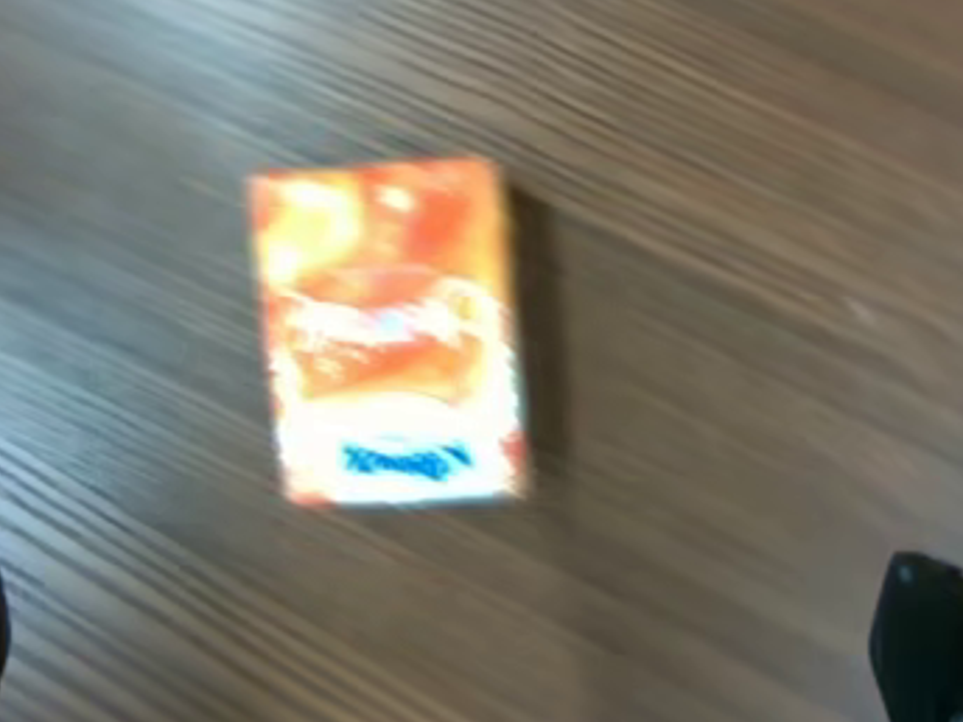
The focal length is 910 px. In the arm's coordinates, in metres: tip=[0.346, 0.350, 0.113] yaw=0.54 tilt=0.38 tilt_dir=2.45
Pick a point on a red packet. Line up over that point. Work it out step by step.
Red packet: at (382, 236)
Where the gripper would land: (501, 398)
Error right in the image ~ -0.025 m
Error up in the image ~ 0.034 m
Image right, in the arm's axes = (cos(yaw), sin(yaw)) = (cos(0.54), sin(0.54)) = (0.858, 0.514)
Image up, in the arm's axes = (-sin(yaw), cos(yaw)) = (-0.514, 0.858)
Move = error right * image right + error up * image up = -0.025 * (0.858, 0.514) + 0.034 * (-0.514, 0.858) = (-0.039, 0.016) m
Target = tip + move = (0.346, 0.350) + (-0.039, 0.016) = (0.307, 0.366) m
Length of the move = sqrt((-0.039)**2 + 0.016**2) = 0.042 m
Lined up before moving (within 0.02 m)? 0.042 >= 0.02, so no
